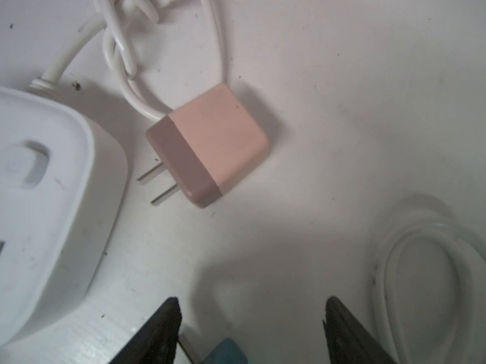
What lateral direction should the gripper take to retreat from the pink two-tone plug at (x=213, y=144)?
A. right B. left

A. right

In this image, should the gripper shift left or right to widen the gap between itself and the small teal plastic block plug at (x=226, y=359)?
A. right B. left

A. right

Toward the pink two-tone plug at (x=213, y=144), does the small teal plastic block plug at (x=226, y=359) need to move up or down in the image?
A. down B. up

B. up

